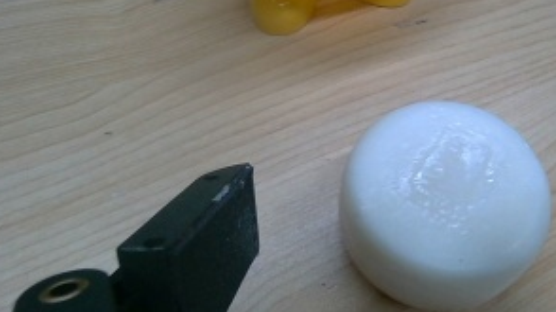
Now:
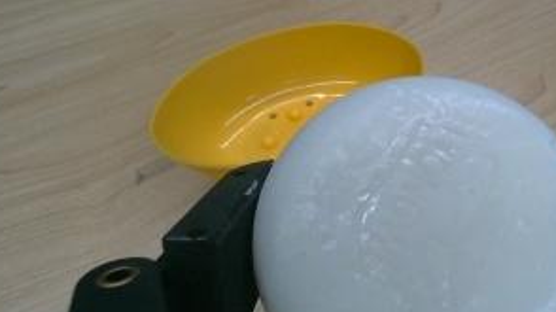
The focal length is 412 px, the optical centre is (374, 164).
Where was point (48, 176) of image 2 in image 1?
out of view
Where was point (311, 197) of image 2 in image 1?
moved
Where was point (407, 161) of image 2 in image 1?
moved
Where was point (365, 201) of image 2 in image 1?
moved
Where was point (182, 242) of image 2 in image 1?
on the gripper
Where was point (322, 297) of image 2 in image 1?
moved
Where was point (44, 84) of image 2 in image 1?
out of view
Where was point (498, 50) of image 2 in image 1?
out of view
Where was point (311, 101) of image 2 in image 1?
out of view
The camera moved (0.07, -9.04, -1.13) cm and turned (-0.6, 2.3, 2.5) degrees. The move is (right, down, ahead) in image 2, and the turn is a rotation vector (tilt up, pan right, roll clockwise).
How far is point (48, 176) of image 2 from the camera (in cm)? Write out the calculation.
In image 1: out of view, so can't triangulate
Depth by eye ≈ 21.2 cm
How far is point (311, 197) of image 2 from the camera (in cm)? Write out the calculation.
In image 1: it moved, so can't triangulate
Depth by eye ≈ 7.4 cm
